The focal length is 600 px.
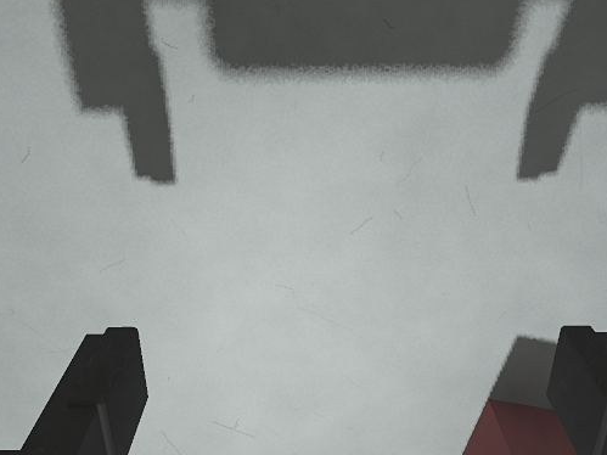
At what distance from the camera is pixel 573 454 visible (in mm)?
217

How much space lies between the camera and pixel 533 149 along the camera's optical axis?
193mm

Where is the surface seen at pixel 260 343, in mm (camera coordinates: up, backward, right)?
(-43, -225, -16)

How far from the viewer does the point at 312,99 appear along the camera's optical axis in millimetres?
186

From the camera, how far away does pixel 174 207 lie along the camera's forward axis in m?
0.201

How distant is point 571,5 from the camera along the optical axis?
0.175 meters

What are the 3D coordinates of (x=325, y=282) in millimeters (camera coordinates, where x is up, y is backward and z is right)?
(-20, -214, 8)

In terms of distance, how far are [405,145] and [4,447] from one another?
0.199 meters

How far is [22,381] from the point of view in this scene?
0.759 feet

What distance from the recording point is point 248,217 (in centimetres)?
20.3

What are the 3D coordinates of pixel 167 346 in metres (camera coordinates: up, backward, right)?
(-0.044, -0.225, -0.051)

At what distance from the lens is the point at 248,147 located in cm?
19.3

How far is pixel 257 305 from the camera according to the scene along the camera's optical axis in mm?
218
